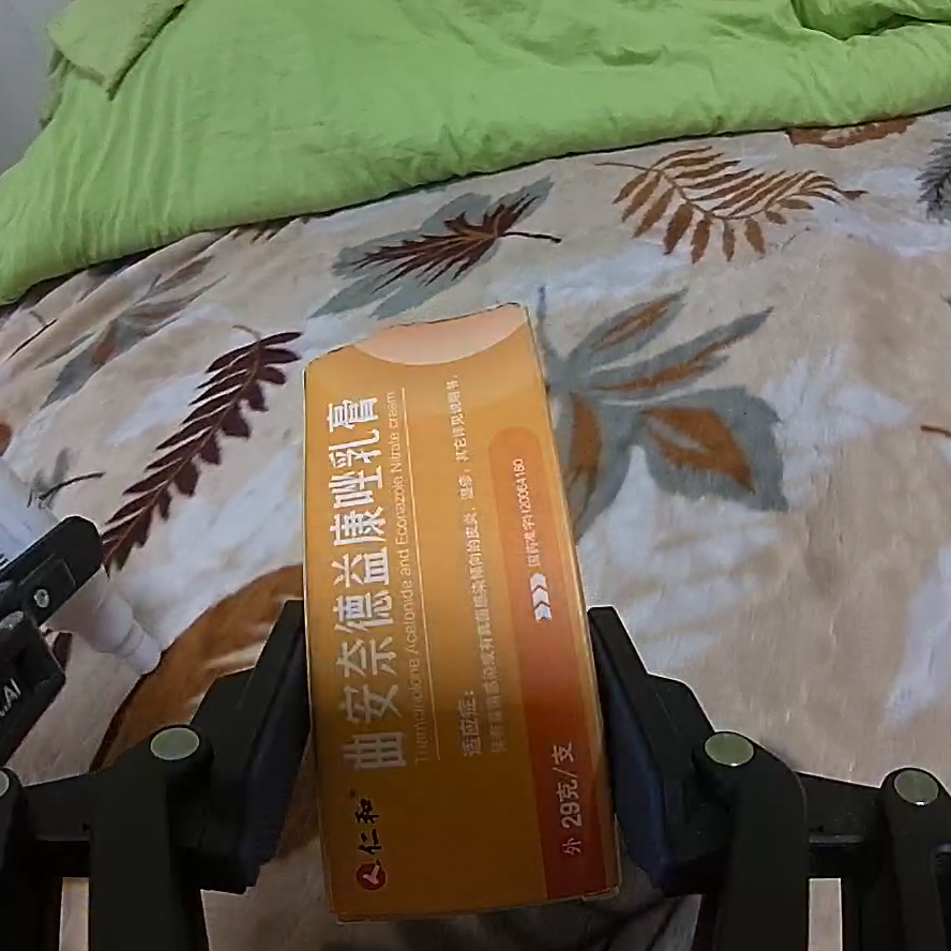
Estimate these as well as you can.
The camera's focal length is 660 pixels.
Question: Let me know the depth of the orange box. Answer in cm. A rough figure will do. Tell me briefly.
Answer: Roughly 9cm.

Question: What would you say the width of the orange box is in cm? A rough figure will do. Tell me briefly.
Answer: My estimate is 4cm.

Question: How far back from the lens is the leaf-print blanket at x=936, y=440 in cm? A rough figure will do. Tell me briefly.
Answer: Somewhere near 19cm.

